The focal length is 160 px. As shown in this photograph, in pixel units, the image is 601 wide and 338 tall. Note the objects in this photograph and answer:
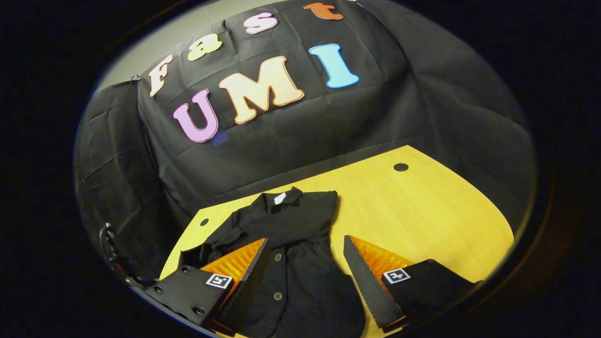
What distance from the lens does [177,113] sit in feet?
2.12

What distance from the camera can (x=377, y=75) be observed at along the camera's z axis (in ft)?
1.98

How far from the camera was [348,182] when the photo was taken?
506mm

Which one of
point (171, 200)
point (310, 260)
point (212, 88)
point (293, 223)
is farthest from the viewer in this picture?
point (171, 200)

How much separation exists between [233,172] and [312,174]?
420 mm

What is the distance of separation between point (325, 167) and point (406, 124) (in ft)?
1.80

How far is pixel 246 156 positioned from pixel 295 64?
1.881ft

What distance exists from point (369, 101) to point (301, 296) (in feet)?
2.84

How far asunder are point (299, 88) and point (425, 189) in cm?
66.3

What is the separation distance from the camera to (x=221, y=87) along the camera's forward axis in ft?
2.02

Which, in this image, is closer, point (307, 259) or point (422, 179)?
point (307, 259)

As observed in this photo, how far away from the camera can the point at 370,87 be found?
0.64m

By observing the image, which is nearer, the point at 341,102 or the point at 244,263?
the point at 244,263

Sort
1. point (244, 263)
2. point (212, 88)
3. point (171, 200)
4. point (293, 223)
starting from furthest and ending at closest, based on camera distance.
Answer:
1. point (171, 200)
2. point (212, 88)
3. point (293, 223)
4. point (244, 263)

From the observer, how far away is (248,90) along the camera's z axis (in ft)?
2.08

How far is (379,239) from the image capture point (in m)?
0.27

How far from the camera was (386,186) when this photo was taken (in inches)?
16.43

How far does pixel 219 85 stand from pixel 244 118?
258 millimetres

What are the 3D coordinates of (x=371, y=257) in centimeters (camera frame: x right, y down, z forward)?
(5.3, 7.1, 9.0)

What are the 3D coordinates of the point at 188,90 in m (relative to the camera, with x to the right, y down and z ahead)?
(-0.598, -0.505, 0.599)

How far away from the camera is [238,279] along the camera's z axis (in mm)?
69

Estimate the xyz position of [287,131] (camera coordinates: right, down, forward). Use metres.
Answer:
(-0.062, -0.203, 0.730)

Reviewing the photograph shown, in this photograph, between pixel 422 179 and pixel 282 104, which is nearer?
pixel 422 179
